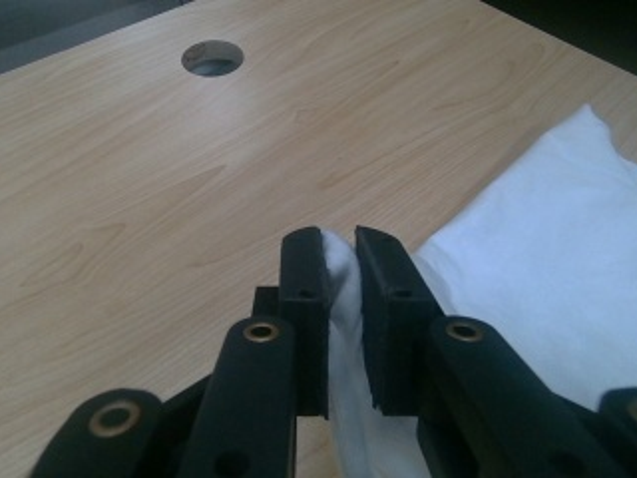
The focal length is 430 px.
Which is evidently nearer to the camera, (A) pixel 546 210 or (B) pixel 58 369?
(B) pixel 58 369

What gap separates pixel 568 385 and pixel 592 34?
35.2 centimetres

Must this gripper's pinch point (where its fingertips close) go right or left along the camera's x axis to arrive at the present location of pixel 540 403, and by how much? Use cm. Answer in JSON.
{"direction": "right", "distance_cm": 2.6}

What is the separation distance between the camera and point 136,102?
1.002 ft

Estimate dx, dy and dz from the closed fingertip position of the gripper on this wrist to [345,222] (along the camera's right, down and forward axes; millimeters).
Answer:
(13, -17, 144)

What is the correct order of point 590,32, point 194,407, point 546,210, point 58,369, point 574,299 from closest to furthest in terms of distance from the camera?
point 194,407
point 58,369
point 574,299
point 546,210
point 590,32

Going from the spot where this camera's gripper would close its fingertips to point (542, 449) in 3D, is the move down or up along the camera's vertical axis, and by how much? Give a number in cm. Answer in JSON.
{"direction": "down", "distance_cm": 1.6}

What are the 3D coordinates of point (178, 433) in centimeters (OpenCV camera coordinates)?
(-2.1, 2.8, 6.2)

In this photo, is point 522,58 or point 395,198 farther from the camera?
point 522,58

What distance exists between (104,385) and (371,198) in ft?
0.584

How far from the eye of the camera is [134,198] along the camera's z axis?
0.843ft

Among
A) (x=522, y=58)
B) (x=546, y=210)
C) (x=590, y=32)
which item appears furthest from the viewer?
(x=590, y=32)

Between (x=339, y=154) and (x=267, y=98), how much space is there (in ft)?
0.246

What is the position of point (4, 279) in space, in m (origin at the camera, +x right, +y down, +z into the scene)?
(-0.168, 0.022, 0.220)

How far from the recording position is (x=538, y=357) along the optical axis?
0.211 m

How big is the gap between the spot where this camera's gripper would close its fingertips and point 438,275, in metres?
0.137

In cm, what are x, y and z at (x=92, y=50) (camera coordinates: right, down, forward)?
(-18.3, -15.2, 33.7)

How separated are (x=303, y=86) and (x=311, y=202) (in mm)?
112

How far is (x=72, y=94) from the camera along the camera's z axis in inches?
12.06

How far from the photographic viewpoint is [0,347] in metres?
0.200

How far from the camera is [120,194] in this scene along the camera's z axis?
10.14 inches

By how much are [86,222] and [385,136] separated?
0.655 ft

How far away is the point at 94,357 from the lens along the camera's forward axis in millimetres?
201

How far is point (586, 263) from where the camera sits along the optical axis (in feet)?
0.786

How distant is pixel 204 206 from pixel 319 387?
7.70 inches

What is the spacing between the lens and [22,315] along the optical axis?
21.0cm

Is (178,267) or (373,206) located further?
(373,206)
